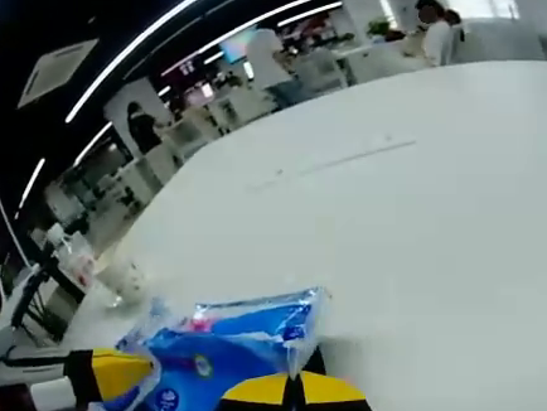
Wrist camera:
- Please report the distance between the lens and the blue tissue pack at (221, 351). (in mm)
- 137 mm
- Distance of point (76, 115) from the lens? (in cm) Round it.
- 380 cm
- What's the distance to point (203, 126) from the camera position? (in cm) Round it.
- 296 cm
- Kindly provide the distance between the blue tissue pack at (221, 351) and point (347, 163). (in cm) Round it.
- 34 cm
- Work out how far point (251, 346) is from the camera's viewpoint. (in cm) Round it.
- 13 cm
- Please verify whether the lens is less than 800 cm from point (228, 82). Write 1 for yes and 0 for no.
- 1
